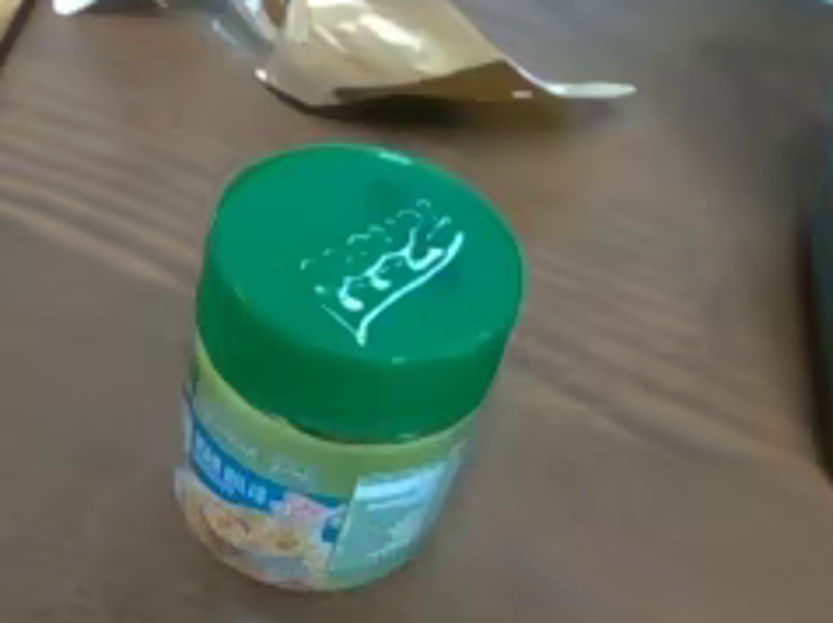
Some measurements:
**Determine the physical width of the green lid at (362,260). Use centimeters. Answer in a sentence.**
The width of the green lid at (362,260) is 6.1 cm.

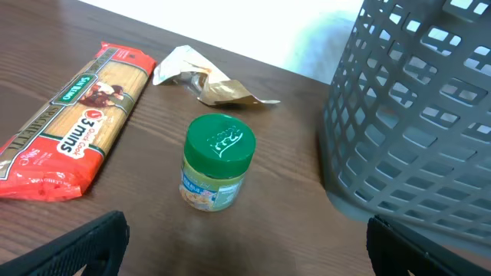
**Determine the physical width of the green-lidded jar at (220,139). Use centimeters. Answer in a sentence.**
The width of the green-lidded jar at (220,139) is 5.8 cm.

